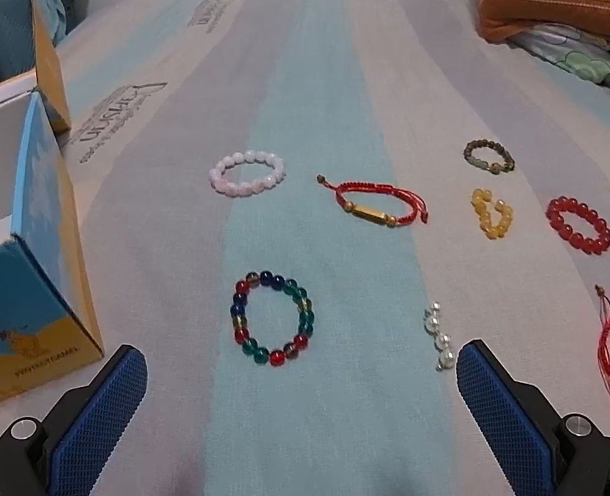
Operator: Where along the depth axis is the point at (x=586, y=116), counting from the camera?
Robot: 50.5cm.
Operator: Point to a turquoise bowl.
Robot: Turquoise bowl not visible.
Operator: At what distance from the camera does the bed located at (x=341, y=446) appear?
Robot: 19.4cm.
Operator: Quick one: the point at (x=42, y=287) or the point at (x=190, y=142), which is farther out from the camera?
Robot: The point at (x=190, y=142).
